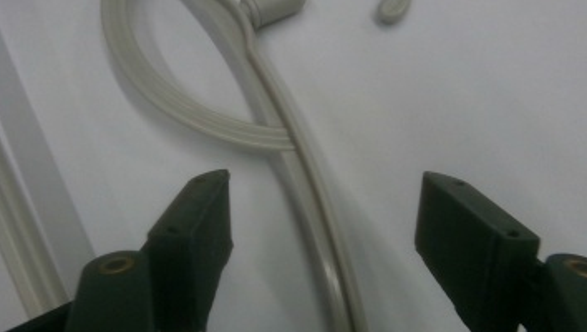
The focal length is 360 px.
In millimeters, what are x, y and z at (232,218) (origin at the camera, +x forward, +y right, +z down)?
(125, -21, 18)

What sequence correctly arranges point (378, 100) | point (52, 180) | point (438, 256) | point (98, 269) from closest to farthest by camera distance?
point (98, 269) < point (438, 256) < point (52, 180) < point (378, 100)

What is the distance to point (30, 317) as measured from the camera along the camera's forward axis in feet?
0.353

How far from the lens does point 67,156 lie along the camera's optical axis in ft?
0.418

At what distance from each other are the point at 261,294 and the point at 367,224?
0.144ft

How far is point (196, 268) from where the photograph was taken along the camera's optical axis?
6.6 centimetres

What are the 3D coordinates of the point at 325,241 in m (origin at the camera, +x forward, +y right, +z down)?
(0.122, 0.011, 0.026)

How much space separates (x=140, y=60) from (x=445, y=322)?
143 mm

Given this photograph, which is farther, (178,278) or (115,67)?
(115,67)

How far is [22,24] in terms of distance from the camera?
145 millimetres

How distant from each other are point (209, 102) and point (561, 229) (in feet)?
0.461

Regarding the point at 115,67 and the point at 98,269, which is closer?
the point at 98,269

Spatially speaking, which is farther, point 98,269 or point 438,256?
point 438,256

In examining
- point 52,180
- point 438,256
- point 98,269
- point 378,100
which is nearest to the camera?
point 98,269

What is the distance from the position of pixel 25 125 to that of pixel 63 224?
0.138ft

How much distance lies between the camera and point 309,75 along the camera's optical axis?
148mm

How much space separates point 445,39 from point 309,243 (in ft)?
0.360

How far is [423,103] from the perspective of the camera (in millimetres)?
148

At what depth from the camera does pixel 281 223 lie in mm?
125

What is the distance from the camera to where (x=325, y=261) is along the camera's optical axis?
12.1 centimetres

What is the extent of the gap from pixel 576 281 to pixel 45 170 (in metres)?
0.151

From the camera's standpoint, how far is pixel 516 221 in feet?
0.239

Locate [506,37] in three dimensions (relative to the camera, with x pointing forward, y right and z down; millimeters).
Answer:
(164, 97, -58)
